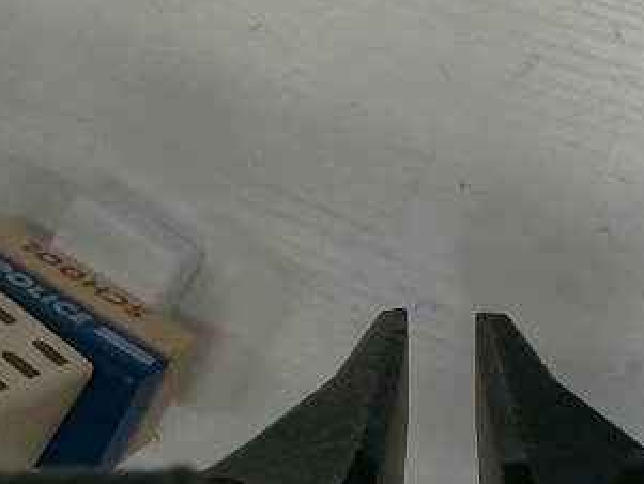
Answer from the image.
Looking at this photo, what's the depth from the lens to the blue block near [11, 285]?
Estimated at 17.9 cm.
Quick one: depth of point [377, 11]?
Point [377, 11] sits about 19.2 cm away.
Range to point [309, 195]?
Somewhere near 20.2 cm.
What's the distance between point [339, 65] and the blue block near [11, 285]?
~8.4 cm
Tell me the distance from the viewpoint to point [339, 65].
It's about 19.6 cm away.
